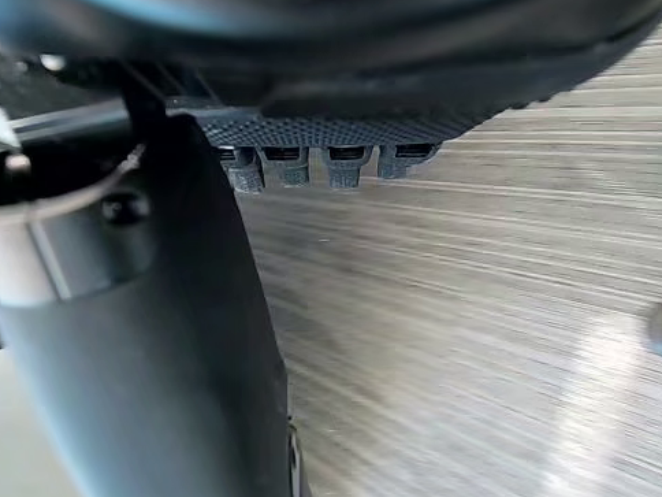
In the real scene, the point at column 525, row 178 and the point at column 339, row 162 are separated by 22.8 inches, point to point.
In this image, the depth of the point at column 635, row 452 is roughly 19.7 inches.
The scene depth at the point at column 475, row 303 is 25.1 inches.
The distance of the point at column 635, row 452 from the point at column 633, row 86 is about 17.9 inches.
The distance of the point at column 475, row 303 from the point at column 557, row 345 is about 4.8 inches.
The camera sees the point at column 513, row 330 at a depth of 23.6 inches.
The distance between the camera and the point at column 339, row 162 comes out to 4.5 inches.
